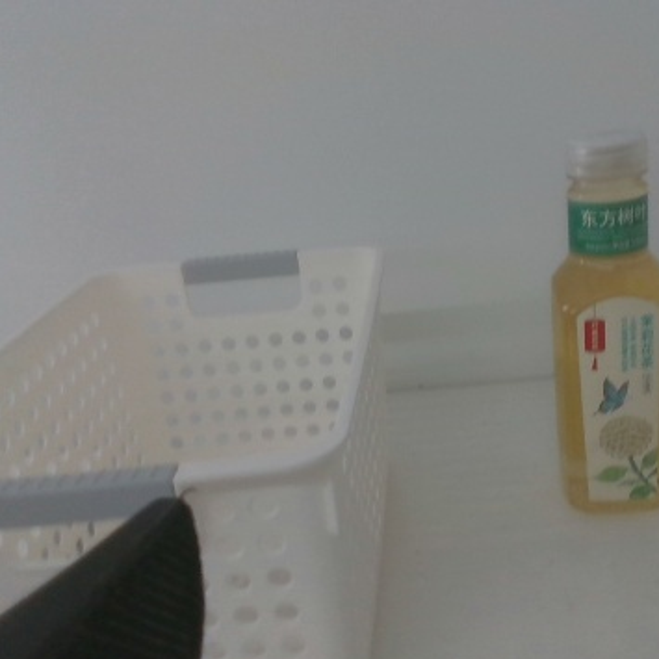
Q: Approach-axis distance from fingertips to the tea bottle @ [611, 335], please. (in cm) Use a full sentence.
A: Along the gripper's pointing direction, the tea bottle @ [611, 335] lies ahead of the fingertips by 28.1 cm.
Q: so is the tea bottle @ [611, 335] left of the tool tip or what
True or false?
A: False.
